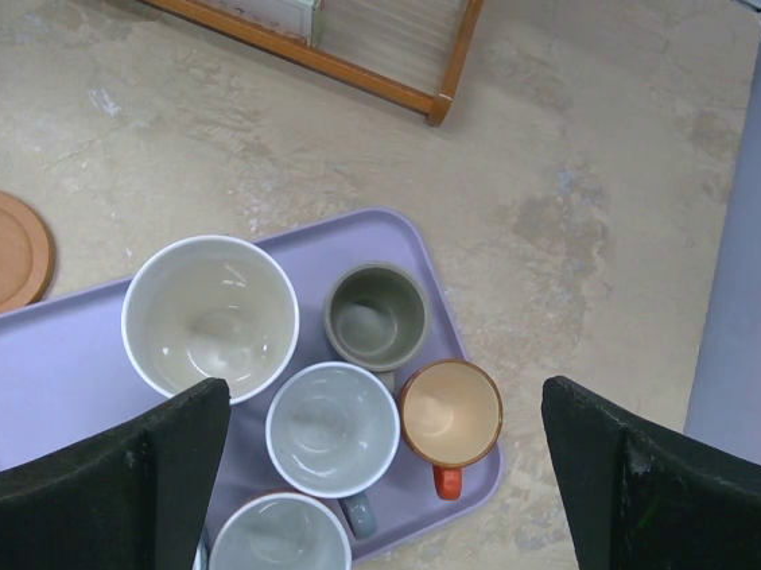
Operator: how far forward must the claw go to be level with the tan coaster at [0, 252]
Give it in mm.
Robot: 162 millimeters
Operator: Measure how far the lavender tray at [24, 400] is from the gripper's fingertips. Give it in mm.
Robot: 280 millimeters
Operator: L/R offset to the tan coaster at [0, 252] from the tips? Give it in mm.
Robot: left: 242 millimeters
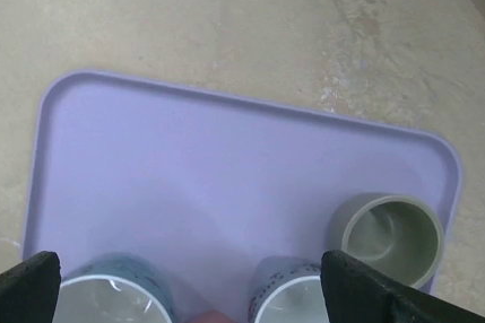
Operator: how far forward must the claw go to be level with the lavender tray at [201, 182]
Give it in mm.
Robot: 140 millimeters
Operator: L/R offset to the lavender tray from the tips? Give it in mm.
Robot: right: 8 millimeters
